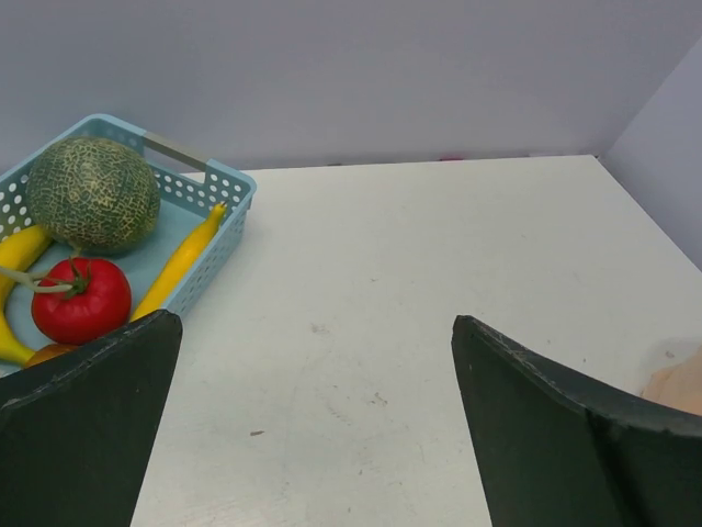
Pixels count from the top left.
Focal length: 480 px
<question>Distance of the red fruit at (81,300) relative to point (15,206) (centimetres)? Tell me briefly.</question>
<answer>distance from point (15,206) to the red fruit at (81,300) is roughly 14.4cm</answer>
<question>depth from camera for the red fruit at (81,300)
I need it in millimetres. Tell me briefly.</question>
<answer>The z-distance from the camera to the red fruit at (81,300) is 395mm.</answer>
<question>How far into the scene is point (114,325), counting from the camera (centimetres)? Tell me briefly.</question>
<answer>The distance from the camera to point (114,325) is 41.1cm.</answer>
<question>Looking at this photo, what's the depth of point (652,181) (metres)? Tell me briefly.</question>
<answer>The depth of point (652,181) is 0.840m.</answer>
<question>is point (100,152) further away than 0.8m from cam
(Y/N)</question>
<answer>N.</answer>
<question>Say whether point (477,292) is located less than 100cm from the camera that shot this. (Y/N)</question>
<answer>Y.</answer>
